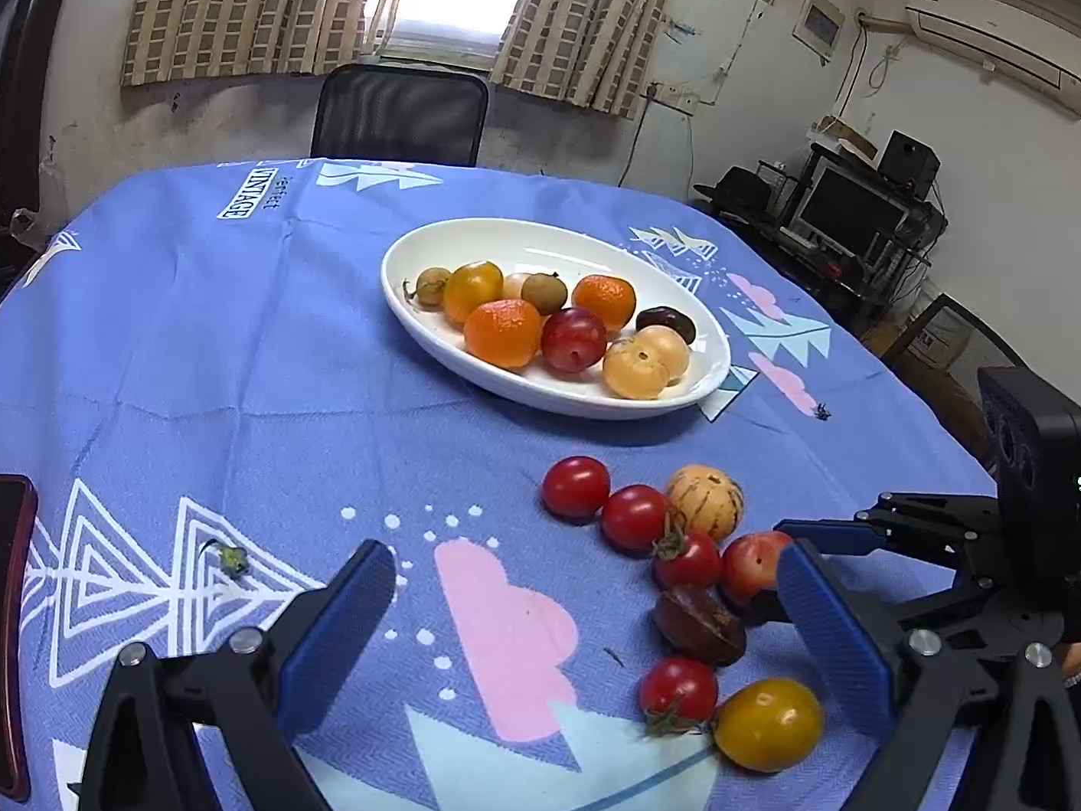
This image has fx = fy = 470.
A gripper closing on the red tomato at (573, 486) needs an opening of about 3.1 centimetres.
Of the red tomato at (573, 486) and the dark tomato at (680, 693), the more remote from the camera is the red tomato.
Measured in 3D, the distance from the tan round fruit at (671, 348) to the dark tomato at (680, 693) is 21.9 centimetres.
